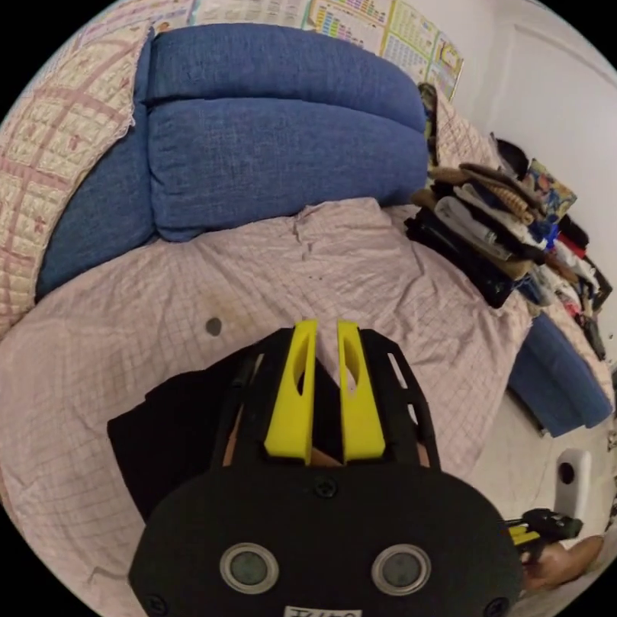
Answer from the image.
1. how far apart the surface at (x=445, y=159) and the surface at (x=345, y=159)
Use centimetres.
Roughly 96.6 cm in a straight line.
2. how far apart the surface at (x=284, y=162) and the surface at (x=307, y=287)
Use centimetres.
Roughly 42.8 cm in a straight line.
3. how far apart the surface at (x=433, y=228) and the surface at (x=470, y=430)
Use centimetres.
Roughly 76.5 cm in a straight line.
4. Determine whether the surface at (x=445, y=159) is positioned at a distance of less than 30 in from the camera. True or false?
false
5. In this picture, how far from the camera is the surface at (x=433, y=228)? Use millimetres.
That's 769 mm.
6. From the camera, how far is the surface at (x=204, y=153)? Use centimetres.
Around 48.0 cm.
